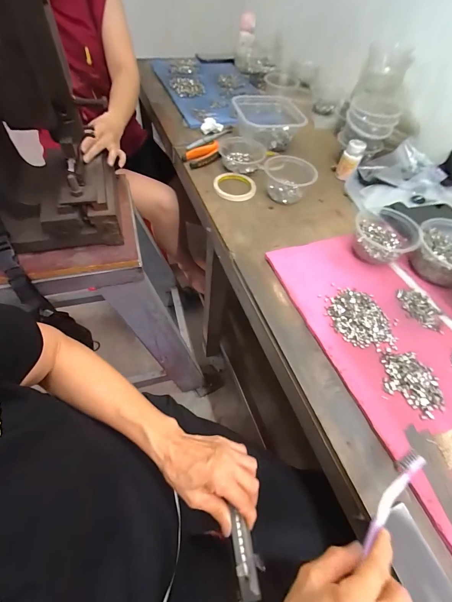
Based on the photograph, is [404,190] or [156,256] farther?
[156,256]

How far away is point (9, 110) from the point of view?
380mm

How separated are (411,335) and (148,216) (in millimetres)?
741

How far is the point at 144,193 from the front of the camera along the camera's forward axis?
2.603 ft

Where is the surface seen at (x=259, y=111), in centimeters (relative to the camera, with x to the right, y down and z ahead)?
(10.0, -56.0, 80.8)

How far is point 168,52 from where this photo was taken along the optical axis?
1343 mm

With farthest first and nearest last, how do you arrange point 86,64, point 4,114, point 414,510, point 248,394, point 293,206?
point 248,394 → point 86,64 → point 293,206 → point 4,114 → point 414,510

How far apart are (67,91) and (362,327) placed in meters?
0.591

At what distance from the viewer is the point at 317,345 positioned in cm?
42.8

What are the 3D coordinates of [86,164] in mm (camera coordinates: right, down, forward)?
(-275, -271, 542)

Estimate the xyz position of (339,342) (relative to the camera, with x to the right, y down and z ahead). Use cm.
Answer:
(17.5, 6.4, 42.2)

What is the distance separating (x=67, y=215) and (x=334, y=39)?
38.42 inches

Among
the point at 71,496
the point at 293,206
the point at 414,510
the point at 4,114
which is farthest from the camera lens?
the point at 293,206

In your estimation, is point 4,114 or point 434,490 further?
point 4,114

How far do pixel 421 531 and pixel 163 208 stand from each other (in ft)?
2.681

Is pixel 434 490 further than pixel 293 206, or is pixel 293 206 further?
pixel 293 206

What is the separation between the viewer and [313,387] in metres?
0.391

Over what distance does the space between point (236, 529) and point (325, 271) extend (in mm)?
406

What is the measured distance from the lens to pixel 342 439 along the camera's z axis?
14.01 inches

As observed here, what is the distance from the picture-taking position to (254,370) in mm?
1167

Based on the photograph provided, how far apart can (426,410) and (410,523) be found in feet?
0.449

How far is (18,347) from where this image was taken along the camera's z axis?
0.239 m

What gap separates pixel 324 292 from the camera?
47.4 centimetres
